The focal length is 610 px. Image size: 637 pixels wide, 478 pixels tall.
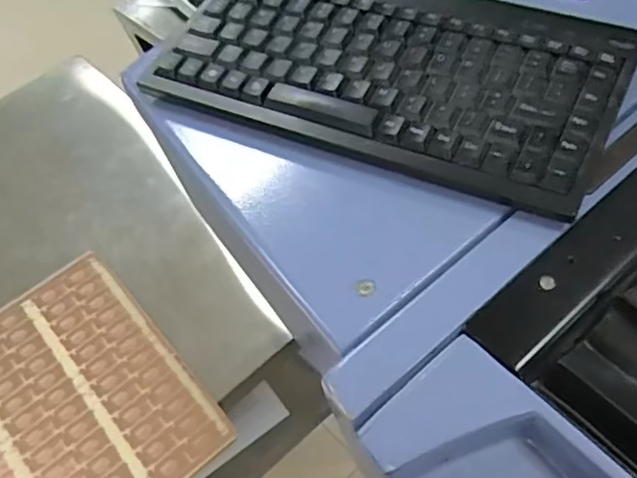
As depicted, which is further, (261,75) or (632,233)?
(261,75)

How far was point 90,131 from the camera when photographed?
2.999 ft

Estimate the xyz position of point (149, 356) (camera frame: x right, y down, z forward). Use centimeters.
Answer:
(-17.1, 12.3, 65.7)

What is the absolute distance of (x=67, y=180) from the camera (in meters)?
0.85

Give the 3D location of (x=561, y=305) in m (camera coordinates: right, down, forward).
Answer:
(0.125, 0.034, 0.301)

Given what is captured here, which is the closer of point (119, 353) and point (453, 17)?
point (453, 17)

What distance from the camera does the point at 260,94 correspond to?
1.322 feet

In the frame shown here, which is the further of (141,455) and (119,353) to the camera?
(119,353)

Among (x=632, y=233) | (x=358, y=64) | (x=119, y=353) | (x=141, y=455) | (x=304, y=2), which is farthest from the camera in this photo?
(x=119, y=353)

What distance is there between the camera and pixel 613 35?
37.0cm

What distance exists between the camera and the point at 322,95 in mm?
392

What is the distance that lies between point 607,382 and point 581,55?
0.648ft

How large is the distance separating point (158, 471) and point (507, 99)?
45.6 centimetres

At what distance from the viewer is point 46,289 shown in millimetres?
733

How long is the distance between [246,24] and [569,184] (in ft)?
0.80

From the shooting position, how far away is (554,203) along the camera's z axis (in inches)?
12.63

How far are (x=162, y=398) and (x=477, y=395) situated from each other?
41.6 cm

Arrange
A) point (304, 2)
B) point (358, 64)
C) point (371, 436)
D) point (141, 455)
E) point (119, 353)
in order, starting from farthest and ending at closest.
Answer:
point (119, 353) > point (141, 455) > point (304, 2) > point (358, 64) > point (371, 436)

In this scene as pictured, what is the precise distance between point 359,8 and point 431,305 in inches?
8.64

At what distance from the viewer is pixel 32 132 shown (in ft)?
2.89

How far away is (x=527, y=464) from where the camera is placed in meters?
0.28

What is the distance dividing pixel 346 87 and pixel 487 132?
9.5cm

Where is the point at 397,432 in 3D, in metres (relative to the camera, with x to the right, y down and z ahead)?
(0.038, 0.092, 0.283)
